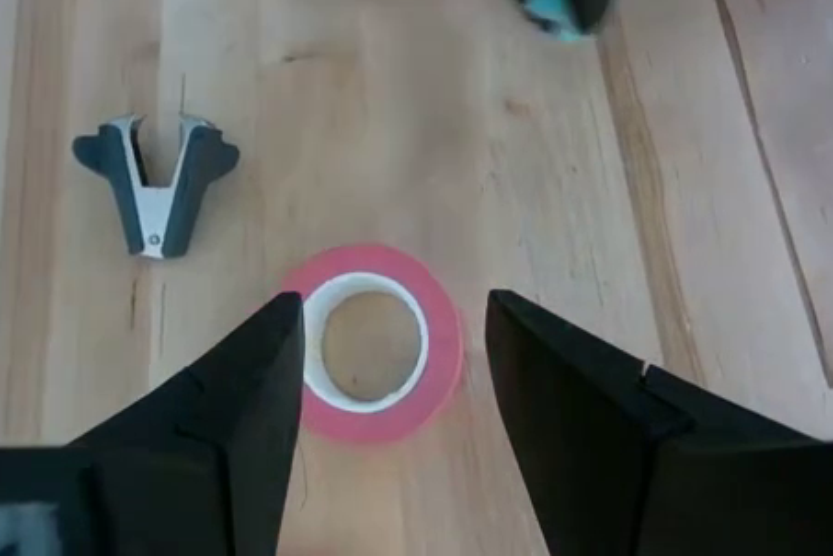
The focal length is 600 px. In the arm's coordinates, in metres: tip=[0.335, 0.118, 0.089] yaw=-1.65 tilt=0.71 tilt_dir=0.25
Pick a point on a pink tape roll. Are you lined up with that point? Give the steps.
Pink tape roll: at (368, 345)
Spot straight below the gripper: (455, 361)
Offset right in the picture: about -0.032 m
Offset up in the picture: about 0.008 m
Picture right, in the arm's axes = (cos(yaw), sin(yaw)) = (cos(-1.65), sin(-1.65)) = (-0.079, -0.997)
Picture up, in the arm's axes = (-sin(yaw), cos(yaw)) = (0.997, -0.079)
Move = offset right * picture right + offset up * picture up = -0.032 * (-0.079, -0.997) + 0.008 * (0.997, -0.079) = (0.011, 0.031) m
New position = tip + move = (0.335, 0.118) + (0.011, 0.031) = (0.346, 0.149) m
Distance to move = sqrt(0.011^2 + 0.031^2) = 0.033 m
Lined up (within 0.02 m)? 0.033 >= 0.02, so no
